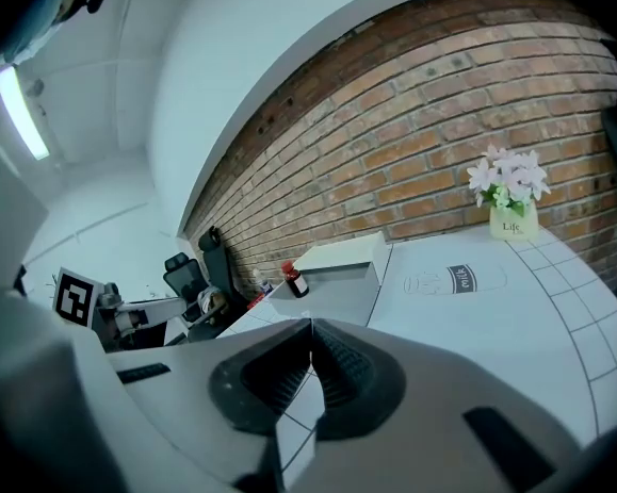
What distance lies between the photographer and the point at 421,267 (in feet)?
1.064

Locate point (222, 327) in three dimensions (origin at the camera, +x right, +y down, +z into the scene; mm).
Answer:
(-670, 633, 1096)

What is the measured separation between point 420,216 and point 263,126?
716 mm

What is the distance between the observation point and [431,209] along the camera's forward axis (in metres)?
0.399

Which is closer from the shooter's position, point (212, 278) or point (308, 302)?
point (308, 302)

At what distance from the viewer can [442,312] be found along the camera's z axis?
0.199 metres

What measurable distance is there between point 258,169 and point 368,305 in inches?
29.44

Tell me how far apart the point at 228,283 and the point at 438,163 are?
1.384m

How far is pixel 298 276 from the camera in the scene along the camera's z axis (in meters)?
0.424

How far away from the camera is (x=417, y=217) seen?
0.433 meters

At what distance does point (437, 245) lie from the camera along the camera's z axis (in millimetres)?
367

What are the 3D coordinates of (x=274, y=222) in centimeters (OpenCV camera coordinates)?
(-17.6, -12.6, 81.4)

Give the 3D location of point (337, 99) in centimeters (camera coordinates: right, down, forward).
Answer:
(9.2, -47.1, 40.1)

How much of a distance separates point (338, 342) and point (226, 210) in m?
1.199

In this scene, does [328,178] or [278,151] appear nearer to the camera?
[328,178]

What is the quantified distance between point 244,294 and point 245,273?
38.7cm

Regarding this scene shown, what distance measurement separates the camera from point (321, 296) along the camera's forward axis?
1.337 ft

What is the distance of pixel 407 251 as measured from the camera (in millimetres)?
417

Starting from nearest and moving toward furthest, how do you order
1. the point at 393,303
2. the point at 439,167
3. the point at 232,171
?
the point at 393,303
the point at 439,167
the point at 232,171

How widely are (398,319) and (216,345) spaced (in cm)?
26.8

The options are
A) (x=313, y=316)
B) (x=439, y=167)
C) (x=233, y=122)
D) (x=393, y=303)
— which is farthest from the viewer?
(x=233, y=122)

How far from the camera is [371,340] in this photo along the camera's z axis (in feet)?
0.246

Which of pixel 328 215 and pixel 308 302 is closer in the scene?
pixel 308 302
